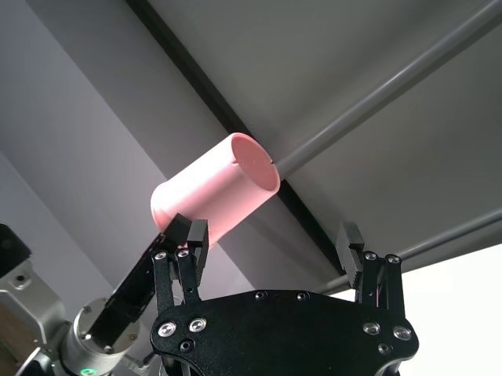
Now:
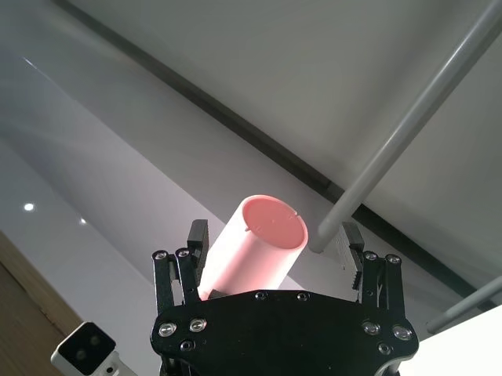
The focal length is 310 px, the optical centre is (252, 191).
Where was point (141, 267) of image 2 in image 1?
[37, 186]
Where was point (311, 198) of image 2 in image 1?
hidden
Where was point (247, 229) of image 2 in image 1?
[234, 161]
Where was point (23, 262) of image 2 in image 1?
out of view
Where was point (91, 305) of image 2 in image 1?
out of view
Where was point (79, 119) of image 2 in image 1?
out of view
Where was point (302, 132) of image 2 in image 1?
[249, 94]
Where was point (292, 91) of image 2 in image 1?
[253, 49]
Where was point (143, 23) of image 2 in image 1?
out of view
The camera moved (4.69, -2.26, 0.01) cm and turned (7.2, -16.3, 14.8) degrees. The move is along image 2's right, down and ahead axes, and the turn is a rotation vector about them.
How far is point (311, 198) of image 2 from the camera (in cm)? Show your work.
Same point in image 1: hidden, so can't triangulate
Depth ~ 99.2 cm
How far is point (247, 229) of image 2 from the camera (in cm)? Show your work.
Same point in image 1: (234, 161)
Lens distortion: small
With the camera's turn undone = (234, 161) rotated by (-7.2, 16.3, -14.8) degrees = (320, 194)
Parallax in x = 320 - 247 = 73 px
Pixels from centre = 320 - 252 = 68 px
Depth = (focal length * move right - pixels from centre * move ahead) / parallax = (310 * 4.69 - 68 * 0.01) / 73 = (1453.9 - 0.68) / 73 = 1453.22 / 73 = 19.9 cm
